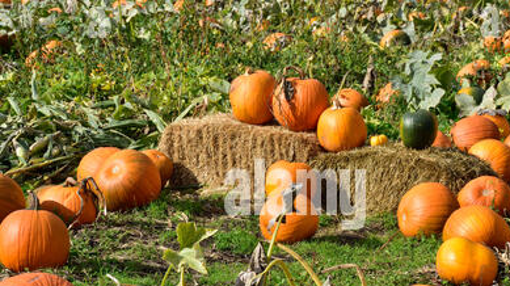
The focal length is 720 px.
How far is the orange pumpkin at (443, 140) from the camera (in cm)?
719.5
